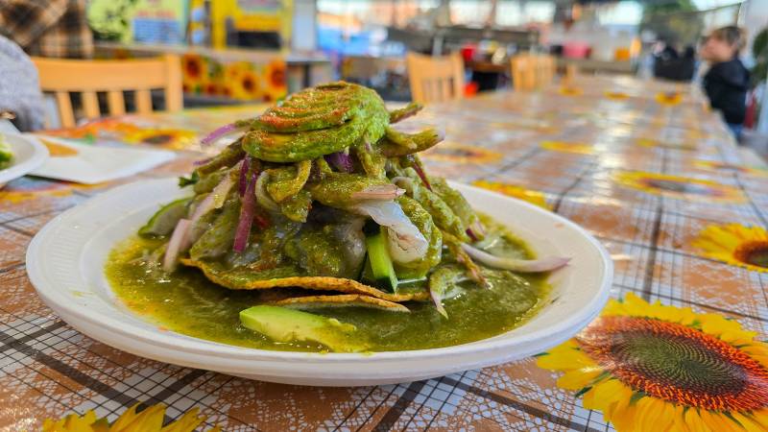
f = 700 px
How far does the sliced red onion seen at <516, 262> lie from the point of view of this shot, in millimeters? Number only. 372
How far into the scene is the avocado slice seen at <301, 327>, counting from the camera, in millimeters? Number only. 282
